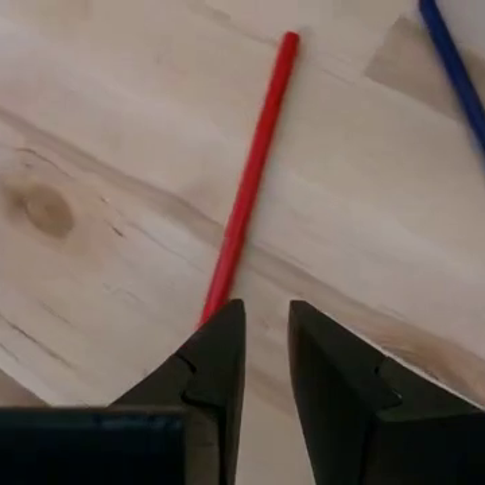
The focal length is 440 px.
Keeping the dark blue pencil at 438,31 where it is, which way must the thin red pencil at 247,194 be moved to reach it, right or left?
A: right
B: left
A

For the dark blue pencil at 438,31 to reach the thin red pencil at 247,194, which vertical direction in the image does it need to move?
A: up
B: down
B

